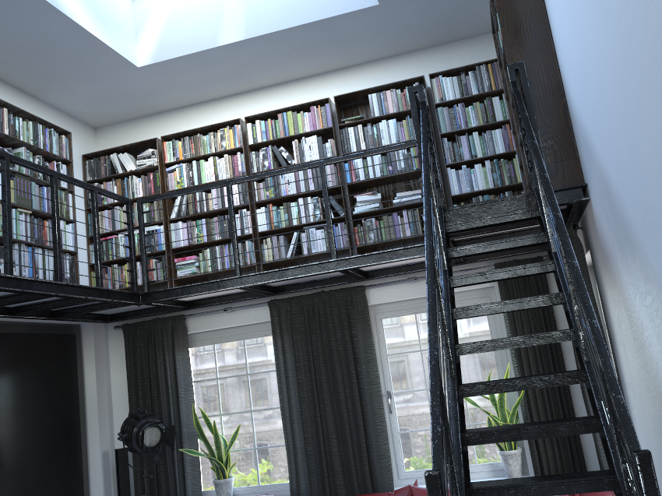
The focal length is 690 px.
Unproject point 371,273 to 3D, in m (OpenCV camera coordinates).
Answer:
(0.37, 0.23, 6.32)

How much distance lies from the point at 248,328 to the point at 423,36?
323 centimetres

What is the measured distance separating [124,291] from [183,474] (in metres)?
1.95

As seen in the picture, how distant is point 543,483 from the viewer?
2523 mm

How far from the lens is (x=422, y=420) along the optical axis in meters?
6.22

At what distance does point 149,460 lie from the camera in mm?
6594

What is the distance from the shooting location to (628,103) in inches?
98.6

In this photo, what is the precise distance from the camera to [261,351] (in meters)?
6.70

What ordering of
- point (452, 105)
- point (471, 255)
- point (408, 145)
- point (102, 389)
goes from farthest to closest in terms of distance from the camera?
point (102, 389) > point (452, 105) > point (408, 145) > point (471, 255)

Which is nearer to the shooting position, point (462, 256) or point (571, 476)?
point (571, 476)

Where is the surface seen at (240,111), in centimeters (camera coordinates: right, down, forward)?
(-92, -138, 694)

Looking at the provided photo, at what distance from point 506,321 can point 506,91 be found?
6.40ft

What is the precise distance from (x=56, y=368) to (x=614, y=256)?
4.94 metres

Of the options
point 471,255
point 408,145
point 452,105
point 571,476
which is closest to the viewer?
point 571,476

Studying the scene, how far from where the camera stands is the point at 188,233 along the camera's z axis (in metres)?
6.62

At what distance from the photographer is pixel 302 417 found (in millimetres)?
6224

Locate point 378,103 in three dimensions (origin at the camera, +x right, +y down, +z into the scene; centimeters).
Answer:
(43, -133, 630)

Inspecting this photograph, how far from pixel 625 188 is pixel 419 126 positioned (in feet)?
5.38

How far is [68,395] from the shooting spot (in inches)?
253

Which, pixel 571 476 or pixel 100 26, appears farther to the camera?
pixel 100 26

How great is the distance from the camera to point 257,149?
6.69 metres

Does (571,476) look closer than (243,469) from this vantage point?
Yes

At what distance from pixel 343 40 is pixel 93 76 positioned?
7.50 ft
